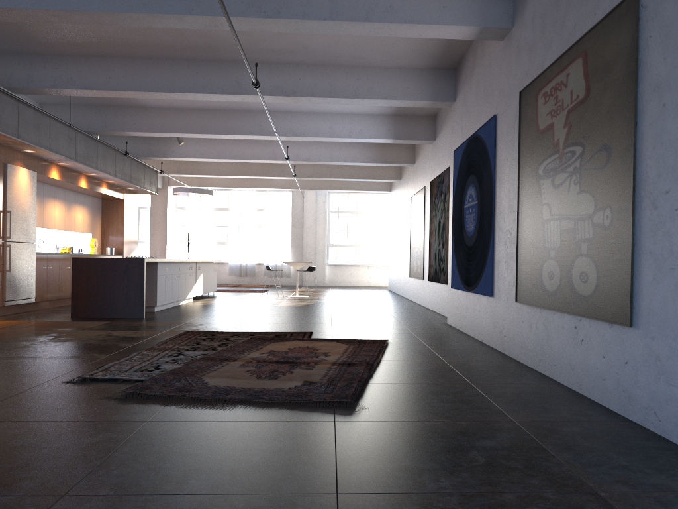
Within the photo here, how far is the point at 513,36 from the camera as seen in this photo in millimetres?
6202

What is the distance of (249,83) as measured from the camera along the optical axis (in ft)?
29.3

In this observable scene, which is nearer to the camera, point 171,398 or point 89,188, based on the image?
point 171,398

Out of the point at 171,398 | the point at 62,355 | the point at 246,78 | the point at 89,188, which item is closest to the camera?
the point at 171,398

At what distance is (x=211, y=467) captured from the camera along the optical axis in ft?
8.88

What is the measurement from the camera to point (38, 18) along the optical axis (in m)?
6.18

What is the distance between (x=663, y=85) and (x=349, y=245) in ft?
66.8

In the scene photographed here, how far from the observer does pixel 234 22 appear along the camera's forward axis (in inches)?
244

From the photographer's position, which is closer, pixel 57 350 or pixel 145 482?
pixel 145 482

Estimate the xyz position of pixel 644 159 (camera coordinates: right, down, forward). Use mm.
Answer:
(1705, -655, 3563)

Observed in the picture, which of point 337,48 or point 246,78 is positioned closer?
point 337,48

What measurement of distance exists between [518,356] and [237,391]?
2.96m

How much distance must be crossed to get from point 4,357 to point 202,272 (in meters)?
8.72

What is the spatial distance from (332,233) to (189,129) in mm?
12151

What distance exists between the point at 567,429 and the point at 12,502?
9.22ft

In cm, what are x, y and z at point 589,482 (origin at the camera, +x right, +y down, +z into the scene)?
(100, 95, 260)

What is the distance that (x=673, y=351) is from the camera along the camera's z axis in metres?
3.23

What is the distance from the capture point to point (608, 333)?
3992 millimetres

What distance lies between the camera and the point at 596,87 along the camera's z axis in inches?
165

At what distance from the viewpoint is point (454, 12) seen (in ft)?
20.3

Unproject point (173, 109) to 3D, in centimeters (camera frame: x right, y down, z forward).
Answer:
(-379, -314, 1169)

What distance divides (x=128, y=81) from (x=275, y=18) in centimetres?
379

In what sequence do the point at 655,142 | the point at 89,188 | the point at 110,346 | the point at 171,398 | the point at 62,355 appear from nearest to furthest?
the point at 655,142, the point at 171,398, the point at 62,355, the point at 110,346, the point at 89,188
